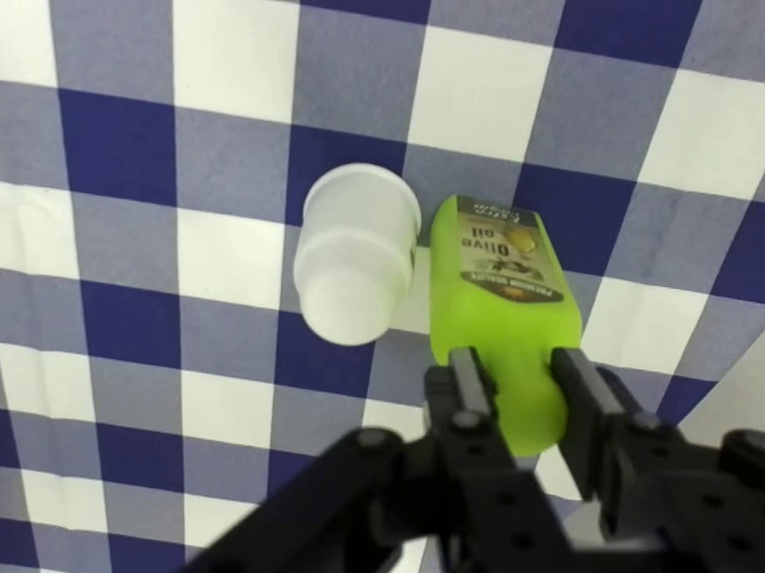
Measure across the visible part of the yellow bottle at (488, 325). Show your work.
Actual size ~ 4.1 cm
Endpoints: (430, 325), (581, 326)
Size in pixels = sqrt((581 - 430)**2 + (326 - 325)**2) = 151 px
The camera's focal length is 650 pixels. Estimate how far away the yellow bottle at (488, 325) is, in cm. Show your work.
Distance from the camera = focal length * actual size / size in pixels = 650 * 4.1 / 151 = 17.6 cm
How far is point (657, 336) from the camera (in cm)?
27.1
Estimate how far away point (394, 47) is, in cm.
22.2
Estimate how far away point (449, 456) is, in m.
0.117
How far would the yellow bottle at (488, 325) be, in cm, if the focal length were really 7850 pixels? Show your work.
Distance from the camera = focal length * actual size / size in pixels = 7850 * 4.1 / 151 = 213.1 cm
